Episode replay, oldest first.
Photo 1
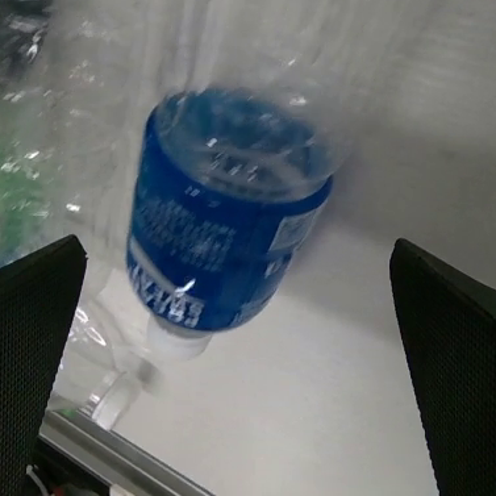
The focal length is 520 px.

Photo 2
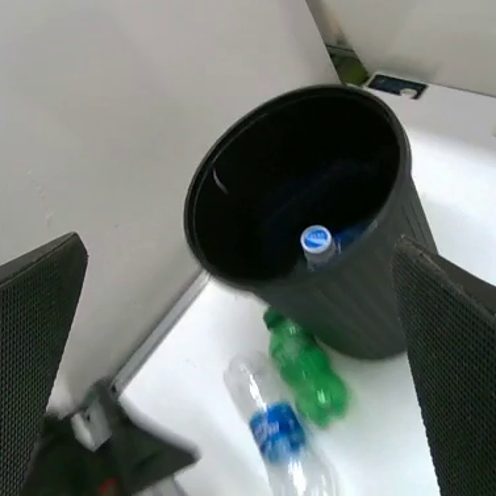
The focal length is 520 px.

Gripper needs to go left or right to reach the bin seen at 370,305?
Right
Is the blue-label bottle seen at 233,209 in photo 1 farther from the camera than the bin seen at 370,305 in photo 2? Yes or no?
No
